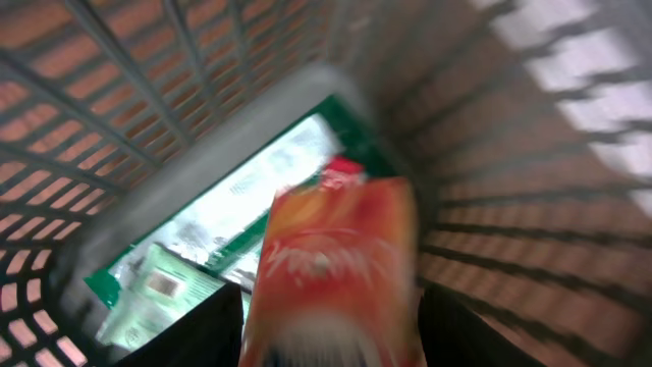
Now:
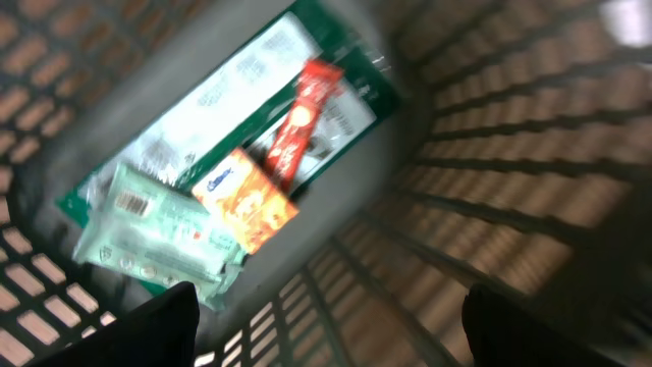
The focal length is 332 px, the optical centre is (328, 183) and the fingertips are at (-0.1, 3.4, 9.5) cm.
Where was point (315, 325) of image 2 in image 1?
out of view
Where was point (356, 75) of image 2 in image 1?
[374, 170]
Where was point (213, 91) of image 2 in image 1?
[246, 179]
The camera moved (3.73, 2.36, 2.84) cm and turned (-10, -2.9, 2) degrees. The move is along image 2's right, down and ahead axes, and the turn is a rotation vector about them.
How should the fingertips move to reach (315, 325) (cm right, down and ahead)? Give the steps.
Same point in image 1: out of view, so can't triangulate
Estimated depth ≈ 21.9 cm
Right of the camera = (x − centre x) × depth ÷ focal length = (315 − 328) × 21.9 ÷ 332 = -0.9 cm
Down from the camera = (y − centre y) × depth ÷ focal length = (325 − 183) × 21.9 ÷ 332 = 9.4 cm
From the fingertips = (right, down, depth) − fingertips = (-0.9, 9.4, 21.9) − (-0.1, 3.4, 9.5) = (-0.8, 6.0, 12.4) cm
Between the fingers? no
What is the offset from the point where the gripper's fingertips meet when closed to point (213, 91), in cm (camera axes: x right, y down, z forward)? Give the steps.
Same point in image 1: (246, 179)
Lens distortion: small
Without the rotation = (246, 179) rotated by (10, 2.9, -2) degrees = (261, 123)
Parallax in x = 261 − 213 = 48 px
Pixels from centre = 261 − 328 = -67 px
Depth = (focal length × move right − pixels from centre × move ahead) ÷ parallax = (332 × 3.73 − (-67) × 2.84) ÷ 48 = (1238.36 − (-190.28)) ÷ 48 = 1428.64 ÷ 48 = 29.8 cm
Right of the camera ≈ -10.4 cm
Down from the camera ≈ -8.4 cm
From the fingertips = (right, down, depth) − fingertips = (-10.4, -8.4, 29.8) − (-0.1, 3.4, 9.5) = (-10.3, -11.8, 20.3) cm
Between the fingers? no
